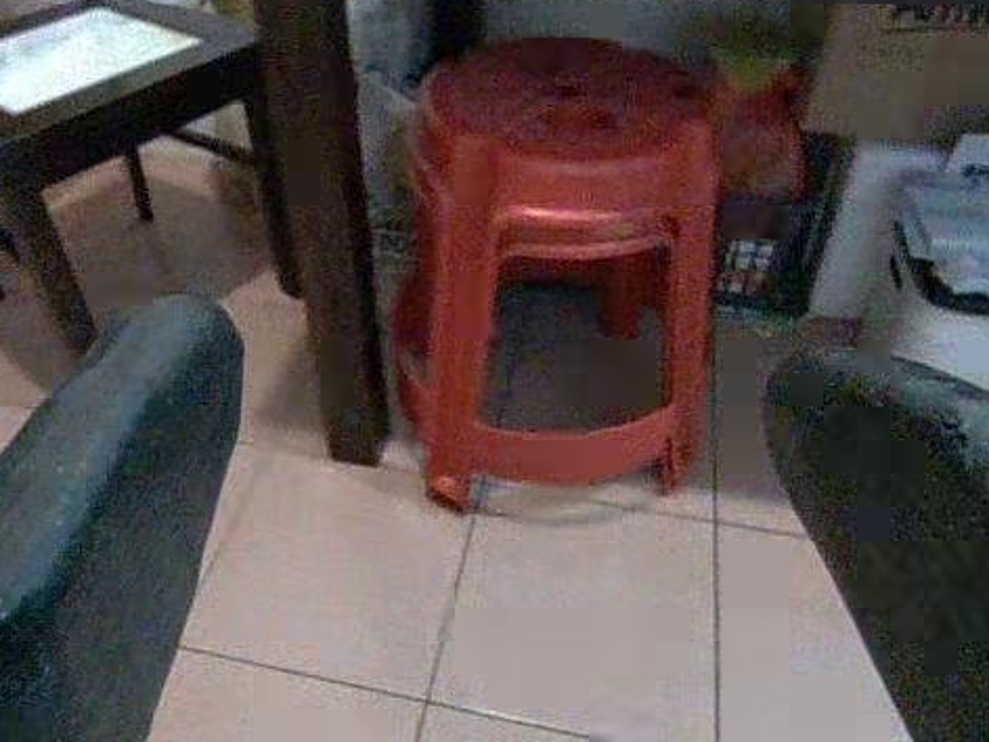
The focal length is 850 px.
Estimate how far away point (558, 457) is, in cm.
89.4
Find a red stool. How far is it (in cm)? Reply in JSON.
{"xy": [564, 158], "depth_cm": 73.6}
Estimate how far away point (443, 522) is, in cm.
97.7
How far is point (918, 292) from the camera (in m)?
0.953
